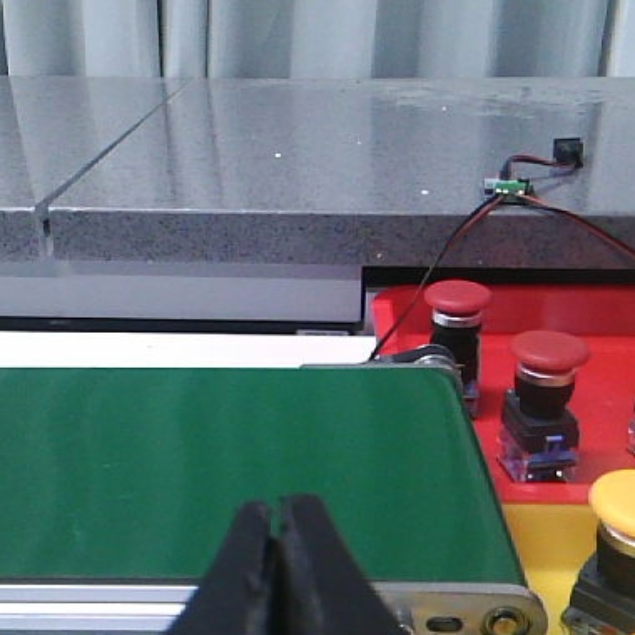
**To set a cup down as far from the red button near x=542, y=350 as possible, which side of the image should it go on, left or right?**
Left

**Suppose a sheet of paper hides the photo's left half. Would most of the red button near x=542, y=350 be hidden?**
No

